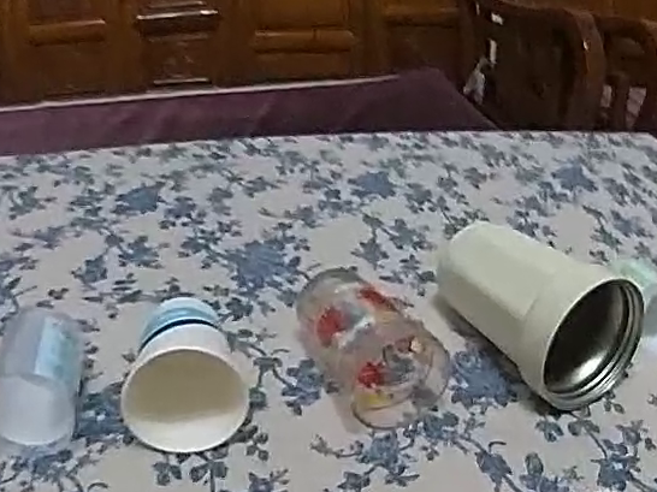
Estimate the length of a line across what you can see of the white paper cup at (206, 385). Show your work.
Physical size: about 7.0 cm
Edges: (133, 358), (250, 402)
Size in the image = sqrt((250 - 133)^2 + (402 - 358)^2) = 125 px
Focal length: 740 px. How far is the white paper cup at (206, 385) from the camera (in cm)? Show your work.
Distance = focal length * physical size / size in the image = 740 * 7.0 / 125 = 41.4 cm
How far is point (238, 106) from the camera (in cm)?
129.5
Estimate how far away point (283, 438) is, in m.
0.43
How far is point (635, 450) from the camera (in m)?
0.41
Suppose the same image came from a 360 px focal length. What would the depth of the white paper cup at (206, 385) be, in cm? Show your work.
Distance = focal length * physical size / size in the image = 360 * 7.0 / 125 = 20.2 cm
